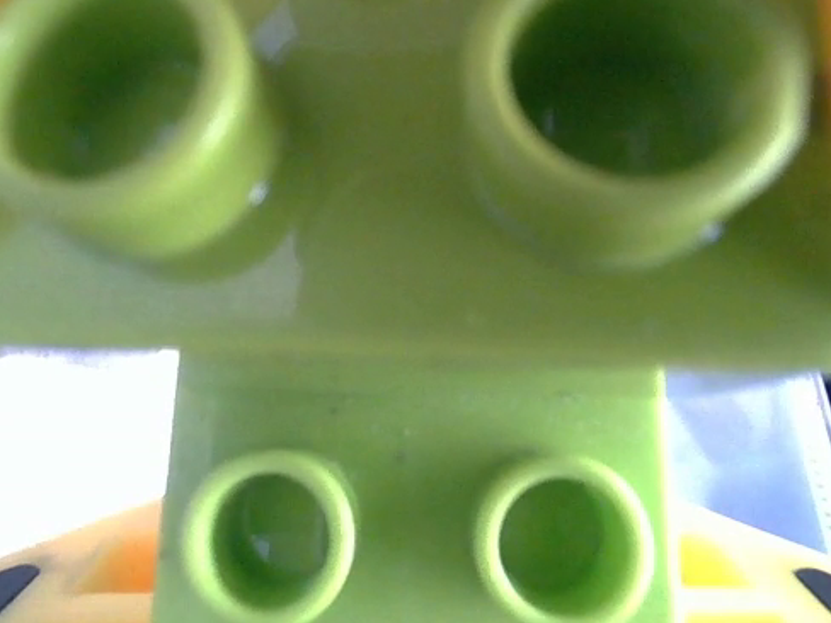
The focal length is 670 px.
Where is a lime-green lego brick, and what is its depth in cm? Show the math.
Pixel: (416, 436)
Edge pixels: (164, 506), (666, 506)
Span in pixels = 666 - 164 = 502 px
Physical span ≈ 3.9 cm
Depth = focal length × physical span / span in pixels = 670 × 3.9 / 502 = 5.2 cm
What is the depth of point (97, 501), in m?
0.182
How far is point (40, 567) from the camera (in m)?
0.063
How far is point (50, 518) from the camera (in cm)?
17.3
